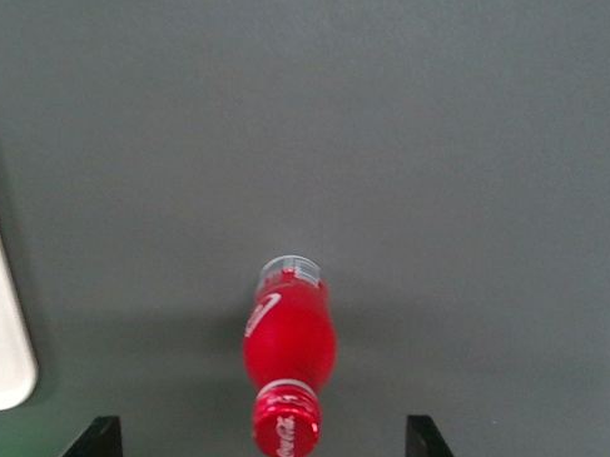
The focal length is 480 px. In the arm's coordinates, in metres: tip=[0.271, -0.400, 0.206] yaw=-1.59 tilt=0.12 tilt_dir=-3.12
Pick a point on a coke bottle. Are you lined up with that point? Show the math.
Coke bottle: at (289, 338)
Where the gripper would land: (270, 304)
Gap right in the picture ≈ 0.010 m
Gap up in the picture ≈ -0.008 m
Picture right, in the arm's axes = (cos(yaw), sin(yaw)) = (cos(-1.59), sin(-1.59)) = (-0.019, -1.000)
Picture up, in the arm's axes = (-sin(yaw), cos(yaw)) = (1.000, -0.019)
Move = gap right * picture right + gap up * picture up = 0.010 * (-0.019, -1.000) + (-0.008) * (1.000, -0.019) = (-0.008, -0.010) m
Target = tip + move = (0.271, -0.400) + (-0.008, -0.010) = (0.263, -0.410) m
Distance to move = sqrt((-0.008)^2 + (-0.010)^2) = 0.013 m
Lined up (within 0.02 m)? 0.013 < 0.02, so yes
